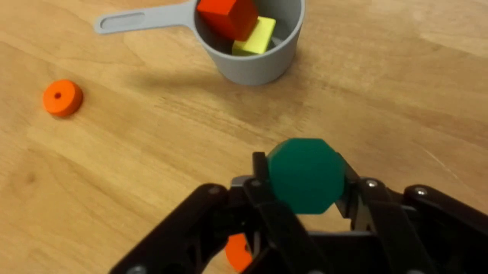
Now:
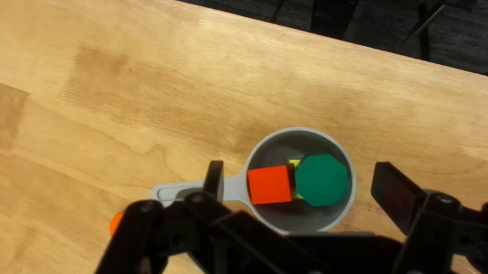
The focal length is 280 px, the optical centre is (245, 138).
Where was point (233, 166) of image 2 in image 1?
[190, 44]
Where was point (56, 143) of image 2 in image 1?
[16, 19]
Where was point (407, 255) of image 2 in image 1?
on the gripper
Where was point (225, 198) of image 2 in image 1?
[169, 23]
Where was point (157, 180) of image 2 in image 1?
[109, 55]
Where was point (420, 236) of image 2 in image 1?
on the gripper
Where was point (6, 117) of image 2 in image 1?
out of view
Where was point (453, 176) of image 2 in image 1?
[409, 58]
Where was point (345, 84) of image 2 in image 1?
out of view
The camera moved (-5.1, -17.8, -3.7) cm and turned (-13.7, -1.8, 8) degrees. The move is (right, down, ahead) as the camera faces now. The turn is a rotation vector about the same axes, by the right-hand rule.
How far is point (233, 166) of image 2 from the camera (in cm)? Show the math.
In image 1: (190, 44)
Lens distortion: small
With the camera's turn undone = (190, 44) rotated by (13.7, 1.8, -8) degrees = (174, -28)
Shift in y = -28 − 166 = -194 px
Pixels from centre = -28 − 138 = -166 px
Depth = (focal length × move down − pixels from centre × move ahead) ÷ shift = (280 × (-17.8) − (-166) × (-3.7)) ÷ (-194) = (-4984 − 614.2) ÷ (-194) = -5598.2 ÷ (-194) = 28.9 cm
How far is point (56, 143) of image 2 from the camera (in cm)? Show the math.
In image 1: (16, 19)
Lens distortion: small
With the camera's turn undone = (16, 19) rotated by (13.7, 1.8, -8) degrees = (-18, -27)
Shift in y = -27 − 143 = -170 px
Pixels from centre = -27 − 138 = -165 px
Depth = (focal length × move down − pixels from centre × move ahead) ÷ shift = (280 × (-17.8) − (-165) × (-3.7)) ÷ (-170) = (-4984 − 610.5) ÷ (-170) = -5594.5 ÷ (-170) = 32.9 cm
